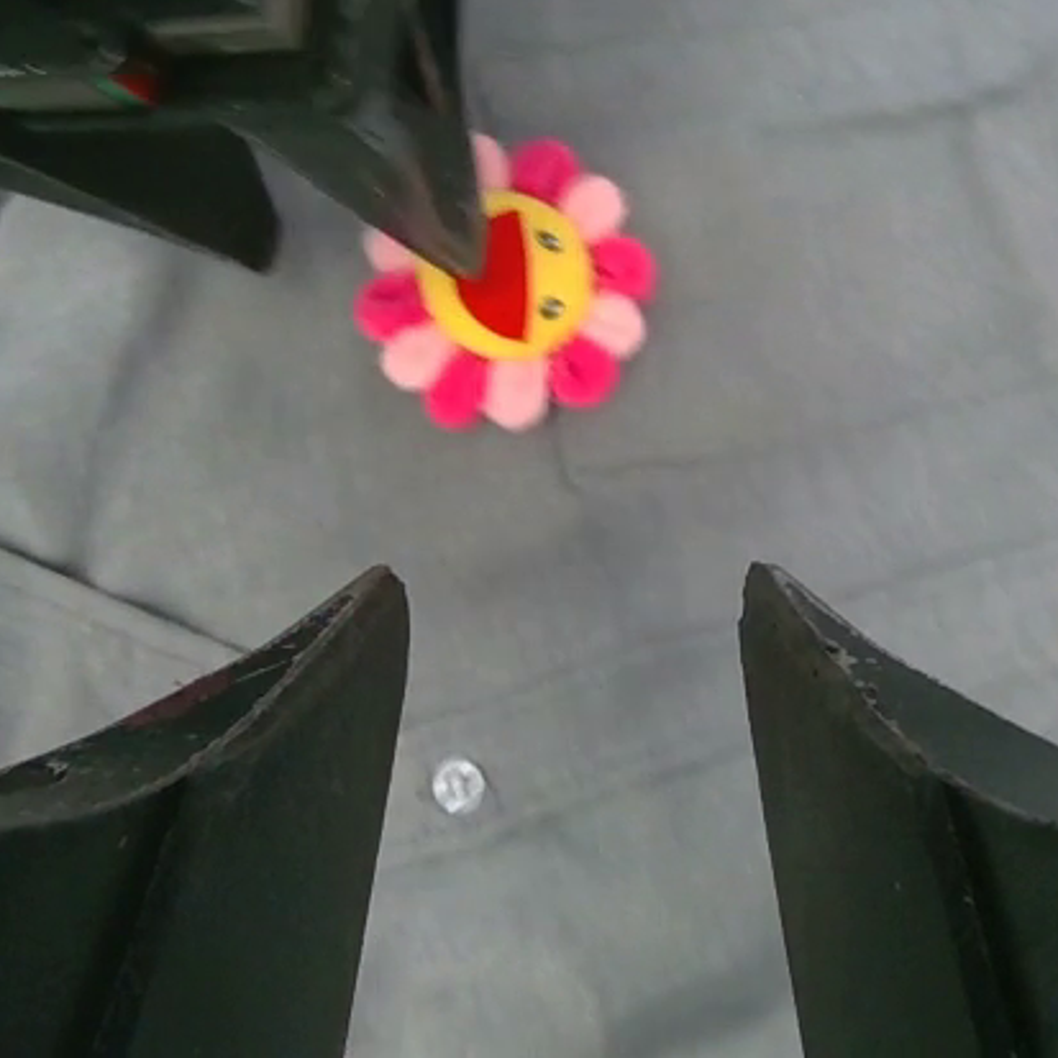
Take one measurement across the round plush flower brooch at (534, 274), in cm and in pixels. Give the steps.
Real size ≈ 6.8 cm
Opposite edges: (406, 390), (621, 196)
Apparent size = √((621 - 406)² + (390 - 196)²) = 290 px
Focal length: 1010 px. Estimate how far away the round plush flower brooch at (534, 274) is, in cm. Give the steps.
Depth = focal length × real size / apparent size = 1010 × 6.8 / 290 = 23.7 cm
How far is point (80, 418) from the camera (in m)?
0.22
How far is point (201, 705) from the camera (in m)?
0.09
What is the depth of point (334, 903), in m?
0.11
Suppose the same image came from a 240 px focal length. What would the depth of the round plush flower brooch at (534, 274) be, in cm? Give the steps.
Depth = focal length × real size / apparent size = 240 × 6.8 / 290 = 5.6 cm
